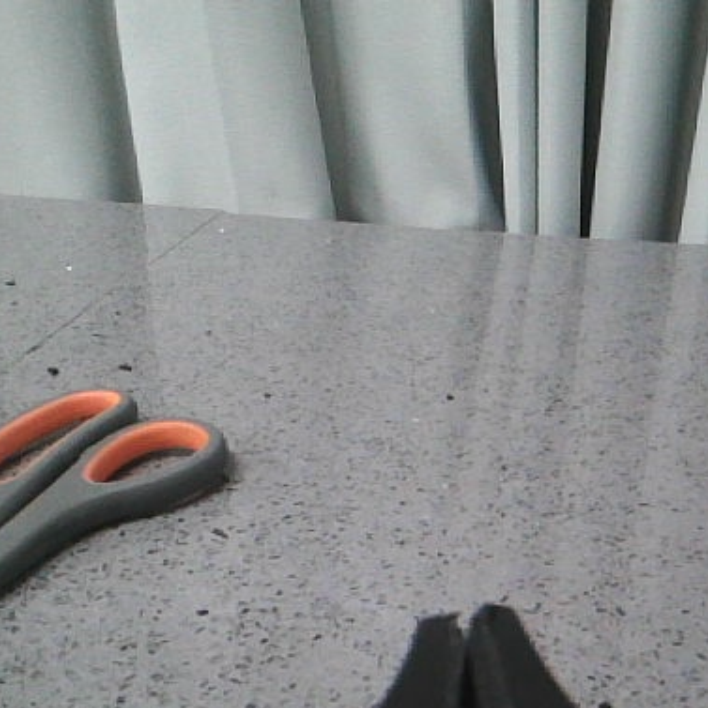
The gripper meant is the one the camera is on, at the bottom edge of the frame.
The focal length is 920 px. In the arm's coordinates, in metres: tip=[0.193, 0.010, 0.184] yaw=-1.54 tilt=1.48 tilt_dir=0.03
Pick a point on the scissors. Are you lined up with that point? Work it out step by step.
Scissors: at (64, 470)
Where the gripper would land if it went straight down: below the picture
Gap right in the picture ≈ -0.126 m
Gap up in the picture ≈ 0.170 m
Picture right, in the arm's axes = (cos(yaw), sin(yaw)) = (cos(-1.54), sin(-1.54)) = (0.031, -1.000)
Picture up, in the arm's axes = (-sin(yaw), cos(yaw)) = (1.000, 0.031)
Move = gap right × picture right + gap up × picture up = -0.126 × (0.031, -1.000) + 0.170 × (1.000, 0.031) = (0.166, 0.131) m
New position = tip + move = (0.193, 0.010) + (0.166, 0.131) = (0.359, 0.141) m
Distance to move = √(0.166² + 0.131²) = 0.211 m
Lined up (within 0.02 m)? 0.211 ≥ 0.02, so no
